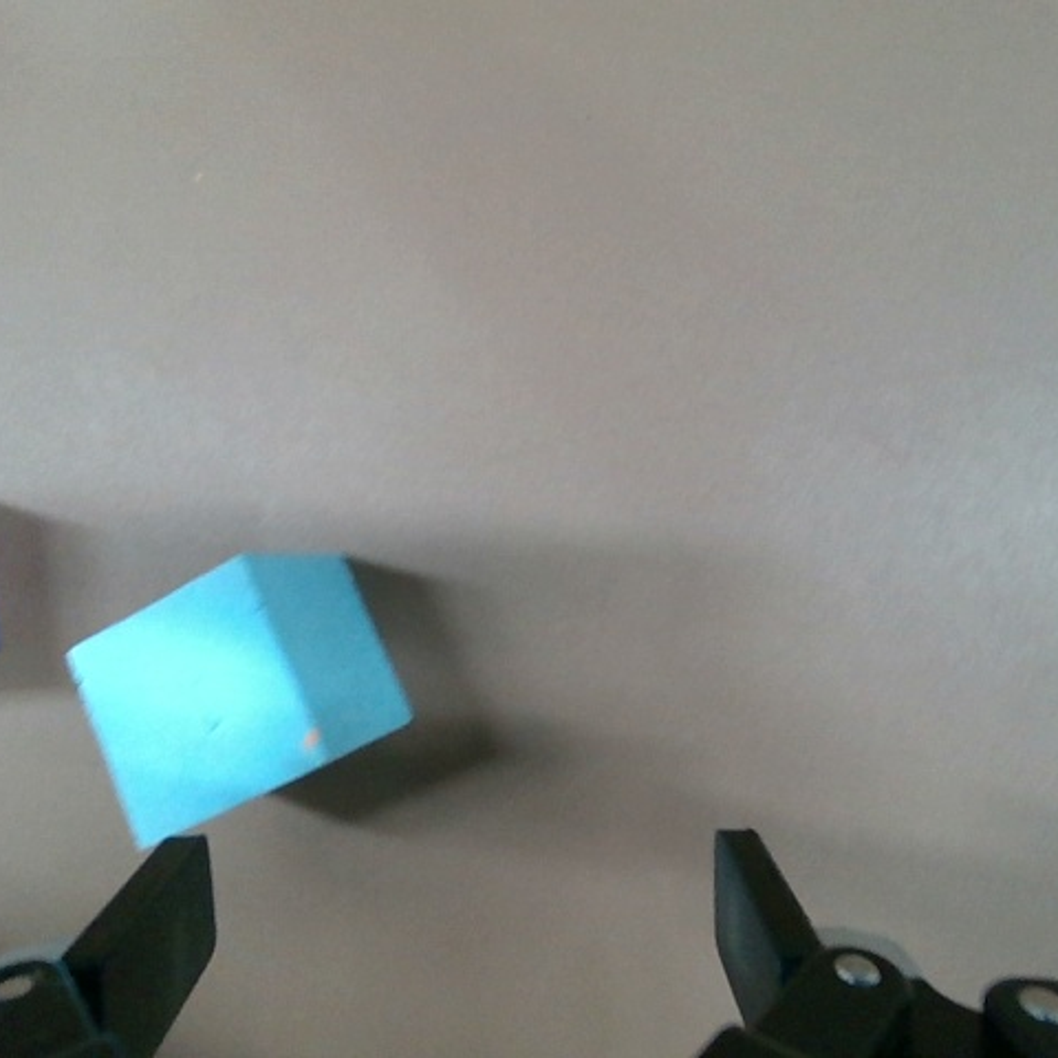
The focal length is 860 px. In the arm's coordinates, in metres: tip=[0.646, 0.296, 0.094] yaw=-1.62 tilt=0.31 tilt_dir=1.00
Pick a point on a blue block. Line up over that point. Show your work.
Blue block: pixel (254, 677)
Going straight down, the gripper lands at: (567, 740)
Gap right in the image ≈ -0.069 m
Gap up in the image ≈ 0.026 m
Image right, in the arm's axes = (cos(yaw), sin(yaw)) = (cos(-1.62), sin(-1.62)) = (-0.049, -0.999)
Image up, in the arm's axes = (-sin(yaw), cos(yaw)) = (0.999, -0.049)
Move = gap right · image right + gap up · image up = -0.069 · (-0.049, -0.999) + 0.026 · (0.999, -0.049) = (0.029, 0.068) m
Target = tip + move = (0.646, 0.296) + (0.029, 0.068) = (0.675, 0.364) m
Distance to move = √(0.029² + 0.068²) = 0.074 m
Already lined up (within 0.02 m)? 0.074 ≥ 0.02, so no
